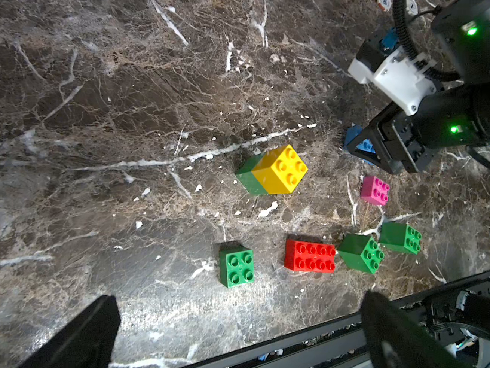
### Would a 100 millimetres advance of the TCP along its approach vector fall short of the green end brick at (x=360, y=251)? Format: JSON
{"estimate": true}

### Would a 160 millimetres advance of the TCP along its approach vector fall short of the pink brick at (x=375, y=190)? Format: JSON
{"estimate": true}

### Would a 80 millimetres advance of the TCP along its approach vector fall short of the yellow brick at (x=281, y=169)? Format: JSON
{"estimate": true}

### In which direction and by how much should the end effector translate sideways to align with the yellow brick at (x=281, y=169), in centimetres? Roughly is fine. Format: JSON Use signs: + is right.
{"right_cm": 4}

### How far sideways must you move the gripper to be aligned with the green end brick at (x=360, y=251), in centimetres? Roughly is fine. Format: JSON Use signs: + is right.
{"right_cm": 16}

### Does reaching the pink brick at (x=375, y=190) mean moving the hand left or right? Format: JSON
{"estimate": "right"}

